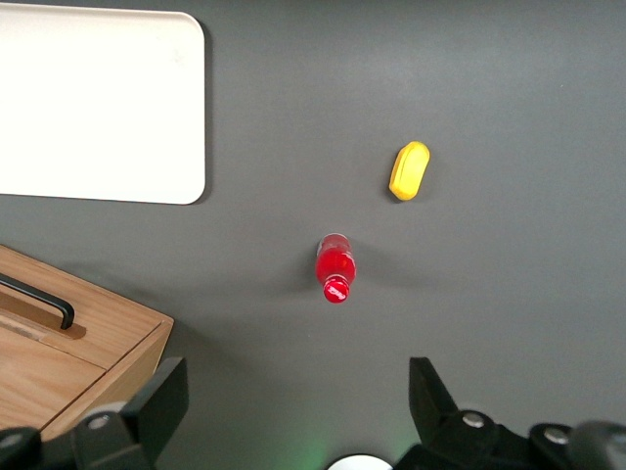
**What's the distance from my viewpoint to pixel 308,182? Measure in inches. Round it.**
Around 22 inches.

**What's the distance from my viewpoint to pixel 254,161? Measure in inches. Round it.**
Around 22 inches.

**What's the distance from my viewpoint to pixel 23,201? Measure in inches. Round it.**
Around 23 inches.

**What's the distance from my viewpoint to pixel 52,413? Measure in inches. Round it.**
Around 14 inches.

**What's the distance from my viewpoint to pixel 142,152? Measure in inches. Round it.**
Around 22 inches.

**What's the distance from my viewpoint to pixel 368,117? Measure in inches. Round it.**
Around 21 inches.

